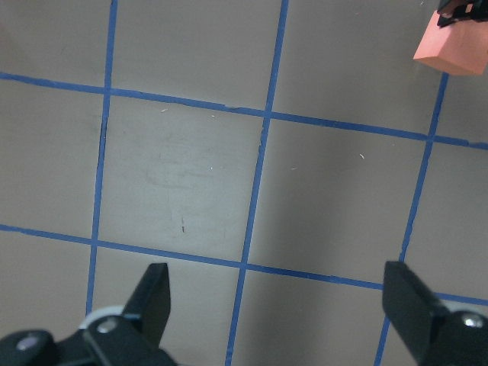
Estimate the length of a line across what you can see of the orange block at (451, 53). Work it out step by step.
Actual size: about 6.3 cm
Opposite edges: (448, 73), (458, 22)
Size in the image = sqrt((458 - 448)^2 + (73 - 22)^2) = 52 px
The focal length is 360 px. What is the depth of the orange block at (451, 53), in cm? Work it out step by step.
Distance = focal length * actual size / size in the image = 360 * 6.3 / 52 = 43.6 cm
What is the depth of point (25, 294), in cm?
58.6
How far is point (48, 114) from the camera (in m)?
0.54
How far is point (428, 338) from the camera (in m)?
0.10
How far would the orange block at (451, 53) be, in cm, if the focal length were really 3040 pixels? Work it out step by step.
Distance = focal length * actual size / size in the image = 3040 * 6.3 / 52 = 368.3 cm
